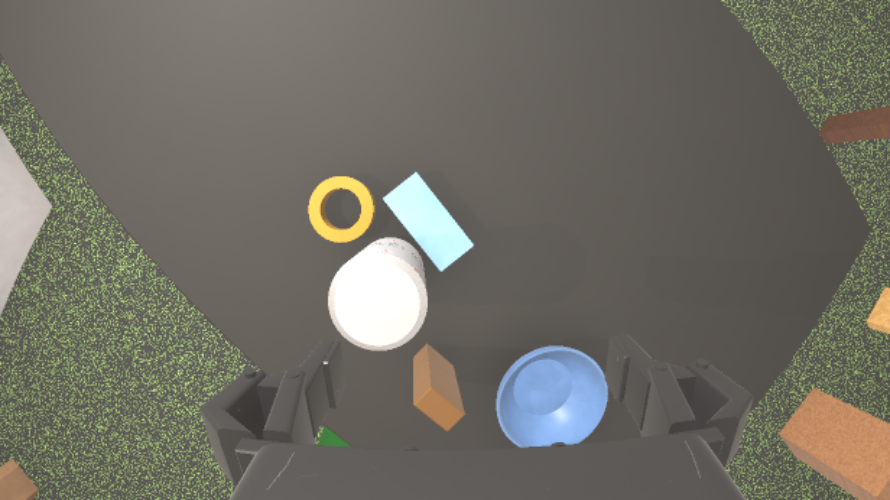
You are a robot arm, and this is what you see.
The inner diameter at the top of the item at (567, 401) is 3.5 in.
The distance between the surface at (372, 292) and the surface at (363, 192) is 5.1 in.
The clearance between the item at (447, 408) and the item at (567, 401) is 1.4 in.
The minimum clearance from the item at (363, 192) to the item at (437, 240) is 0.3 in.
